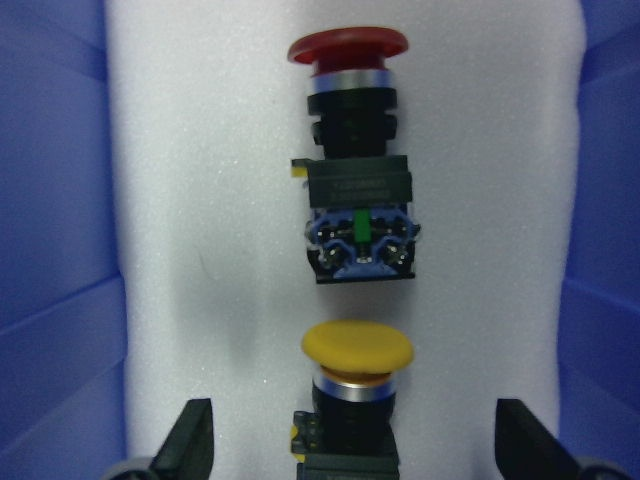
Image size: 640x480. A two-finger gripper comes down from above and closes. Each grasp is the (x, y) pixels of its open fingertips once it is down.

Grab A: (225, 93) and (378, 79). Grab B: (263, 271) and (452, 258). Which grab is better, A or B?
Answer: B

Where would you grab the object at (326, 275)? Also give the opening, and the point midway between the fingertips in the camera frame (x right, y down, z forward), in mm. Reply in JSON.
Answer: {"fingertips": [[279, 170], [426, 157]], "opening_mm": 56, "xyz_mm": [11, -28, 175]}

